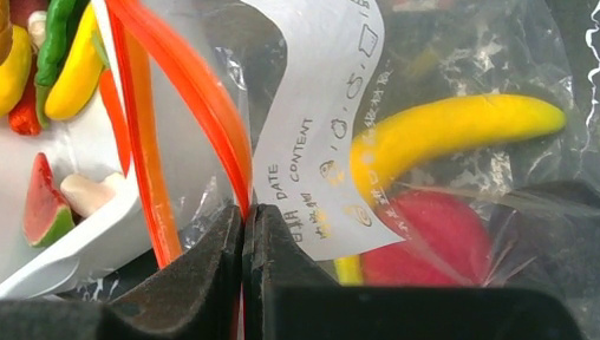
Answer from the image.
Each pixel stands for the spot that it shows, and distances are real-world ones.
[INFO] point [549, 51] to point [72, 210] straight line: 0.40 metres
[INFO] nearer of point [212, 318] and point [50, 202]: point [212, 318]
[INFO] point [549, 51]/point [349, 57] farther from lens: point [549, 51]
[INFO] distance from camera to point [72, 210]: 0.45 metres
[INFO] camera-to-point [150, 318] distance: 0.07 metres
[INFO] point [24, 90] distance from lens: 0.54 metres
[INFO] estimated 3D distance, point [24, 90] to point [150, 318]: 0.56 metres
